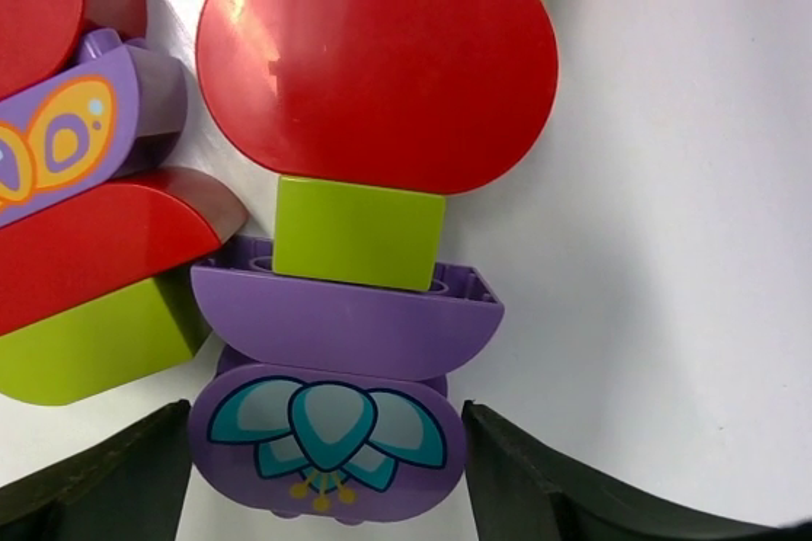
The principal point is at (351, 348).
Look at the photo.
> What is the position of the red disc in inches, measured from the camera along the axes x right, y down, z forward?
(0.2, -1.8, 3.8)
